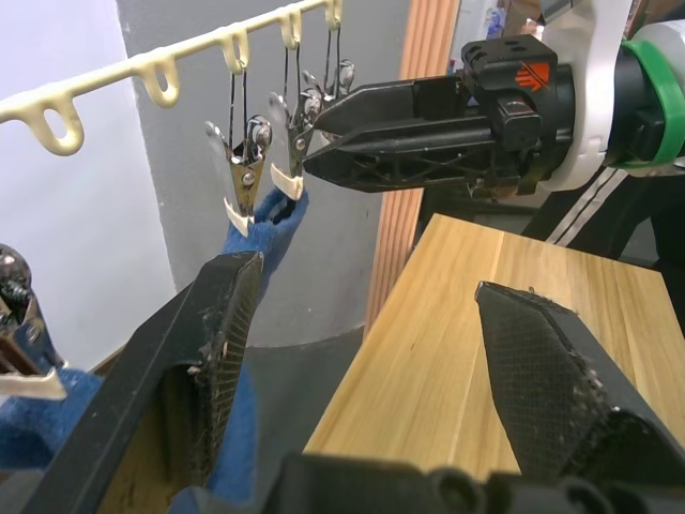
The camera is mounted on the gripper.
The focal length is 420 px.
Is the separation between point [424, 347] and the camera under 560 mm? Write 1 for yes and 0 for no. 1
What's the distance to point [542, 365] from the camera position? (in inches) Around 2.9 in.
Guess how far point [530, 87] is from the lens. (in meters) Its depth is about 0.141 m.
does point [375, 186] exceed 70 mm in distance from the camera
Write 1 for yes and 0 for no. 1
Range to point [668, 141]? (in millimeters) Maybe 148 mm.
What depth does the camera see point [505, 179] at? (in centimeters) Its depth is about 15.5 cm.
